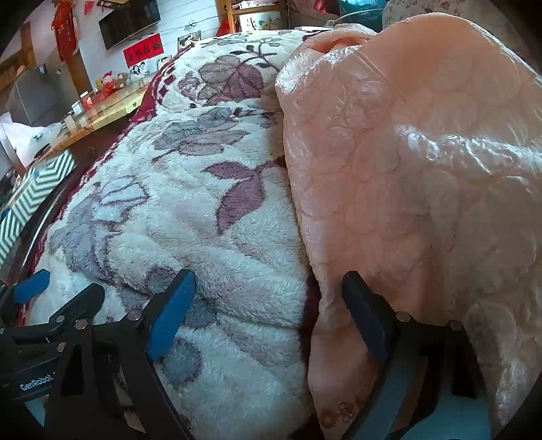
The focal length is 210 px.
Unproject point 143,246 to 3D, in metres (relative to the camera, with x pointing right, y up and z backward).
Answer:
(-0.083, -0.016, -0.120)

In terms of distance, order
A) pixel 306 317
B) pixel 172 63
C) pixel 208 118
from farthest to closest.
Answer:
pixel 172 63
pixel 208 118
pixel 306 317

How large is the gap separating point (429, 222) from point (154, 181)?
208mm

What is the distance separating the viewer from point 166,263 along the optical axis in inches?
4.27

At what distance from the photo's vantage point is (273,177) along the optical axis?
17.0 cm

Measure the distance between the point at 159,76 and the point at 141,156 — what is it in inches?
12.30

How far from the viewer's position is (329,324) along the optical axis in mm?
91

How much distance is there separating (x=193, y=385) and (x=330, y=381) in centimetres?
6.7

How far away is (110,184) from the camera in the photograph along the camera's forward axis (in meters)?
0.180

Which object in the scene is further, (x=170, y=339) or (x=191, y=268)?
(x=191, y=268)

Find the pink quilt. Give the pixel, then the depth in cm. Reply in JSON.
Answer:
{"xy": [423, 162], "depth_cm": 6.8}

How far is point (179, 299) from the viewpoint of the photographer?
3.38 inches

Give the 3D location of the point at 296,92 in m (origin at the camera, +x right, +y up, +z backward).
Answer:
(0.030, 0.134, -0.185)

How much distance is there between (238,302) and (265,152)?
14.2cm

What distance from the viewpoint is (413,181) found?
0.081 meters

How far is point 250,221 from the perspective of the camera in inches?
5.54

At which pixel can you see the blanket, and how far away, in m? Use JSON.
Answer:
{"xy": [190, 217], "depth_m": 0.143}

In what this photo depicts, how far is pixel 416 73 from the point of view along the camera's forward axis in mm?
80

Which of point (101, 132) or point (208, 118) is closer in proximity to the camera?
point (208, 118)
